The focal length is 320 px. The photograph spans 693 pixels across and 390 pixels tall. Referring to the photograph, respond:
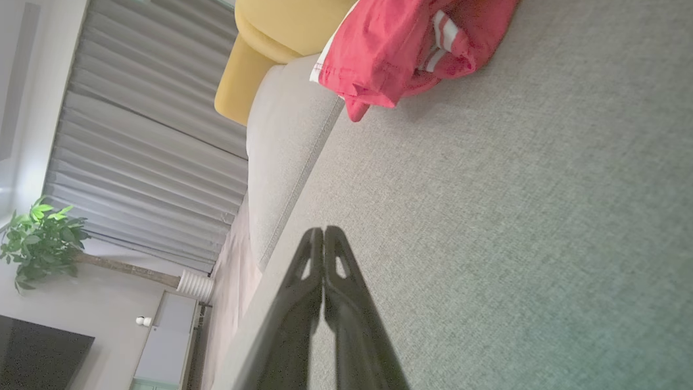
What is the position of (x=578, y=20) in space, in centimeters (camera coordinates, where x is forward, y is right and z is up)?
(16.5, 11.2, 8.4)

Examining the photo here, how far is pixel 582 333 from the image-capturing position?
121 mm

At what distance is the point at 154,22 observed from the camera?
3188mm

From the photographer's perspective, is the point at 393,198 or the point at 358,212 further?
the point at 358,212

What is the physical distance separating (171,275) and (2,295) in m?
1.439

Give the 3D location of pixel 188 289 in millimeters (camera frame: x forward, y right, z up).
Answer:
(3344, -1721, -1031)

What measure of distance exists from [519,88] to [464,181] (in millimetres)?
56

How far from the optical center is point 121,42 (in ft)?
10.346

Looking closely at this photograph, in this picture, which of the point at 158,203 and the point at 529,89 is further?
the point at 158,203

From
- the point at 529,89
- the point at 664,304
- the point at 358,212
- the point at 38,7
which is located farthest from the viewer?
the point at 38,7

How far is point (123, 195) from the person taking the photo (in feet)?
11.857

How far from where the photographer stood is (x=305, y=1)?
25.42 inches

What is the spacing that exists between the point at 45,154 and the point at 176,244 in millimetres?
1716

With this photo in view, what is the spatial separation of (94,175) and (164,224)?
3.085ft

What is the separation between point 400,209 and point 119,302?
3.768 m

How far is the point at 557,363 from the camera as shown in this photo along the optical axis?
0.404ft

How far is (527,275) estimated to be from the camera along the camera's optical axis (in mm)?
142

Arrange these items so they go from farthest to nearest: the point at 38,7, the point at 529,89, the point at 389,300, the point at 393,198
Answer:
1. the point at 38,7
2. the point at 393,198
3. the point at 389,300
4. the point at 529,89

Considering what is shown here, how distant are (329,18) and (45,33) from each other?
12.440ft

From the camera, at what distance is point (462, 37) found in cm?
19.5

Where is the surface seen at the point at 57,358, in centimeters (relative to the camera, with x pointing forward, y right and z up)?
(217.4, -220.4, -124.4)

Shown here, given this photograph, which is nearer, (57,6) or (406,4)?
(406,4)

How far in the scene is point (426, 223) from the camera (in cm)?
19.8
